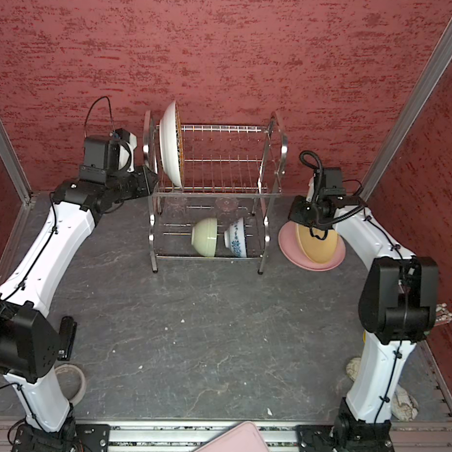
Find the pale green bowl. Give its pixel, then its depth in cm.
(203, 235), 94.8 cm
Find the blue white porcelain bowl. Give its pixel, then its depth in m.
(234, 238), 0.946 m
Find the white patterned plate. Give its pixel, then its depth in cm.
(168, 131), 74.9 cm
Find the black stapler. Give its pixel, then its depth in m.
(68, 325), 0.905 m
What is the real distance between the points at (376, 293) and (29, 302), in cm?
51.5
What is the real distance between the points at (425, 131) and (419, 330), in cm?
66.1
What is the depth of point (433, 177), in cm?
92.8
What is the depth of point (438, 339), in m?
0.92
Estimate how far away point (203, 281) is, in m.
1.02
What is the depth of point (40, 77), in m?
0.94
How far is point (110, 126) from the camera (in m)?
1.05
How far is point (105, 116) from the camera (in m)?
1.02
